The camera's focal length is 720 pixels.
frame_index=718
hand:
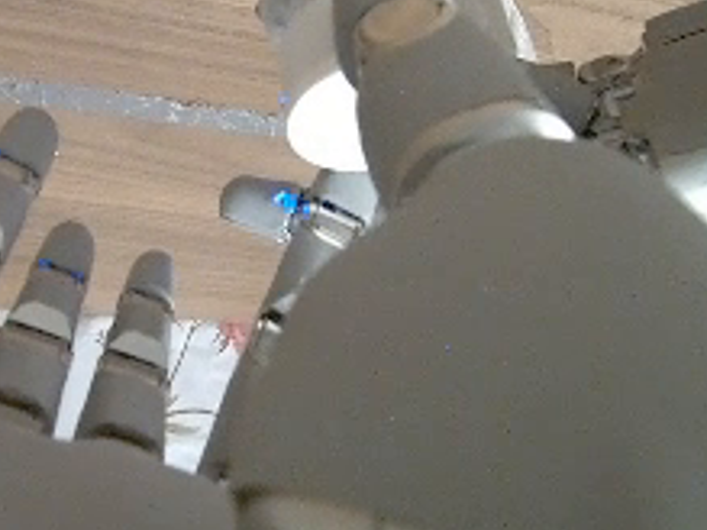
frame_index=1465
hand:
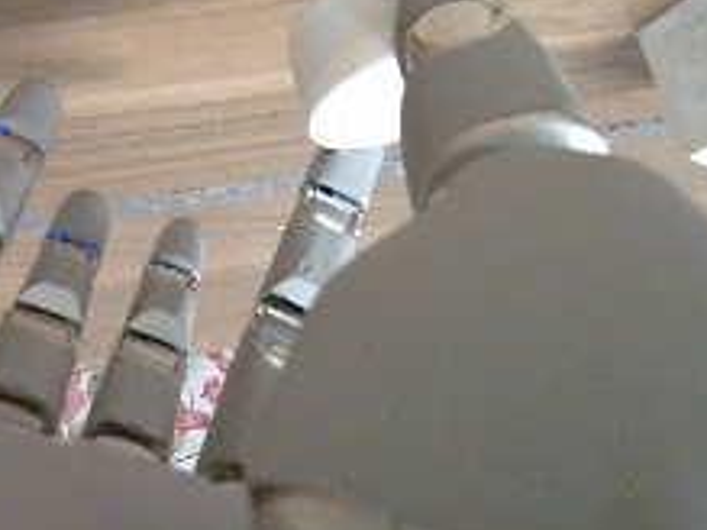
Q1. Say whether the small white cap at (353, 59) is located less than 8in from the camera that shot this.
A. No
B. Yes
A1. B.

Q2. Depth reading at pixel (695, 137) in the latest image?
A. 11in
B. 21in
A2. A.

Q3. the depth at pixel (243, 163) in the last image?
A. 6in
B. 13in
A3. B.

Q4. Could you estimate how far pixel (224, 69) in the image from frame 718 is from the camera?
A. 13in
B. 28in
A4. A.

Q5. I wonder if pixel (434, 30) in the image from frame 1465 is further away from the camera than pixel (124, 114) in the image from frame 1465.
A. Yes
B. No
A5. B.

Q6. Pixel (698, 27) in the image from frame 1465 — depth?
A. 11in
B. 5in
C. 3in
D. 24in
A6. A.

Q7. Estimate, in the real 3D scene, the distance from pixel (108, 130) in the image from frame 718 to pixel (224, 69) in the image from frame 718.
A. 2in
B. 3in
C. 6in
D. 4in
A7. B.

